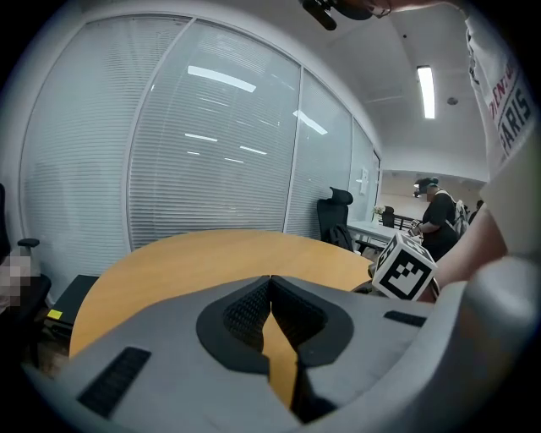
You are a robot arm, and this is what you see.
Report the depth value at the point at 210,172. Depth: 67.9 centimetres.
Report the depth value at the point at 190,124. Depth: 55.4 centimetres.
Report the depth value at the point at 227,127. Depth: 66.6 centimetres.
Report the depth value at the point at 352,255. Depth: 56.4 centimetres.
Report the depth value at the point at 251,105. Depth: 69.9 centimetres.
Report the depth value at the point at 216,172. Depth: 69.7 centimetres.
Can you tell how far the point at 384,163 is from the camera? Depth: 250.8 centimetres.
